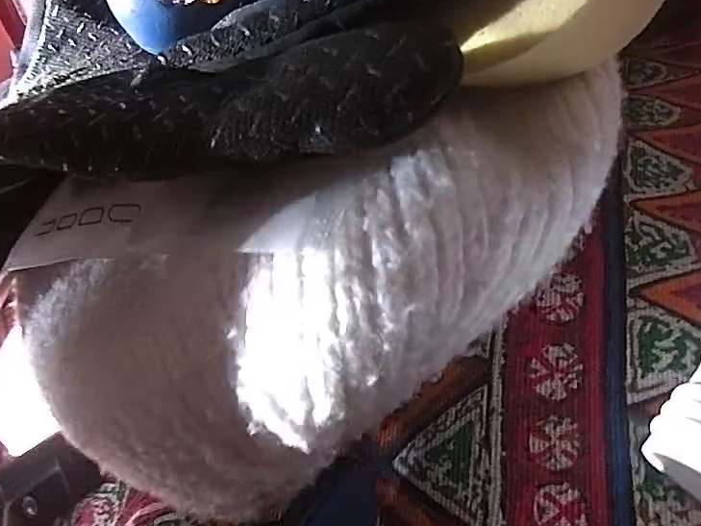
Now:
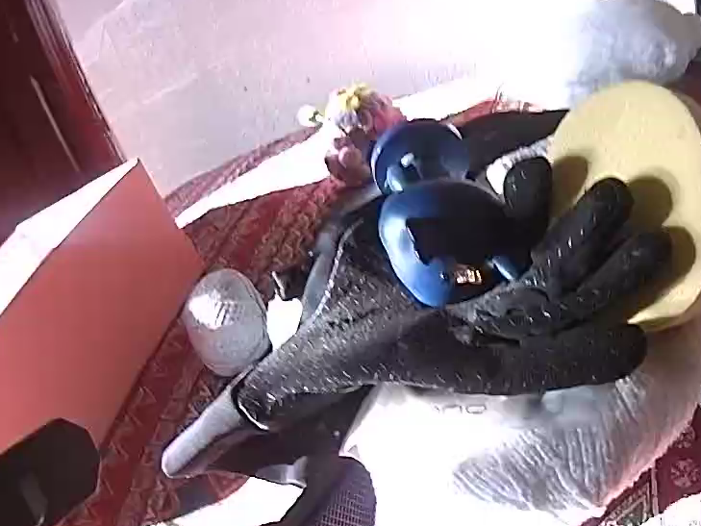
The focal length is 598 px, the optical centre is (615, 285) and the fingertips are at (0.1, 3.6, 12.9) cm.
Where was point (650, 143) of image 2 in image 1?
out of view
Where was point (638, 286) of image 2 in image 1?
out of view
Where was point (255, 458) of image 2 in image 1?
out of view
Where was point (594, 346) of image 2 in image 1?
[341, 69]
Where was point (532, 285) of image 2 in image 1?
out of view
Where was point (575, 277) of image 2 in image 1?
out of view
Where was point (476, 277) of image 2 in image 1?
out of view
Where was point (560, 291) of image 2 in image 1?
out of view
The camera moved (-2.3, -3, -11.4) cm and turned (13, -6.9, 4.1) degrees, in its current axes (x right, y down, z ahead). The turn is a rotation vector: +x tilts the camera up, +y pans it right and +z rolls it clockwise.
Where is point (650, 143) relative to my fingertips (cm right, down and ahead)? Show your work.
Match in image 1: out of view, so can't triangulate
Estimated depth: about 22.0 cm
Right of the camera = (x - centre x) * depth / focal length = (650 - 615) * 22.0 / 598 = 1.3 cm
Down from the camera = (y - centre y) * depth / focal length = (143 - 285) * 22.0 / 598 = -5.2 cm
Offset = (right, down, depth) - fingertips = (1.3, -5.2, 22.0) - (0.1, 3.6, 12.9) = (1.2, -8.8, 9.1) cm
Between the fingers? no
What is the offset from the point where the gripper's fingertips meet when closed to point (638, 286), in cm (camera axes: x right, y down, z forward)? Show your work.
Match in image 1: out of view, so can't triangulate
Estimated depth: about 21.0 cm
Right of the camera = (x - centre x) * depth / focal length = (638 - 615) * 21.0 / 598 = 0.8 cm
Down from the camera = (y - centre y) * depth / focal length = (286 - 285) * 21.0 / 598 = 0.0 cm
Offset = (right, down, depth) - fingertips = (0.8, 0.0, 21.0) - (0.1, 3.6, 12.9) = (0.7, -3.6, 8.1) cm
Between the fingers? no
